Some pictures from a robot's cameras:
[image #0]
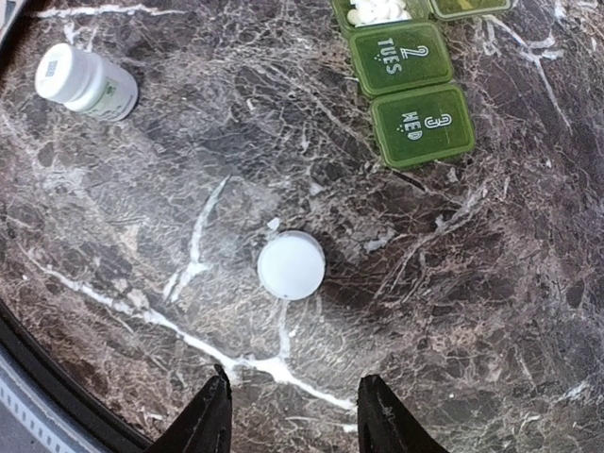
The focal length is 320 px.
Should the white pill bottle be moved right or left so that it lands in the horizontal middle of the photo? right
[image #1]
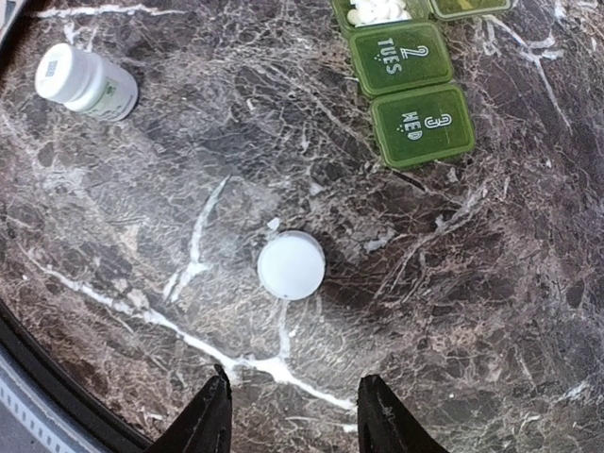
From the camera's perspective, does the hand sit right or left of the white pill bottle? right
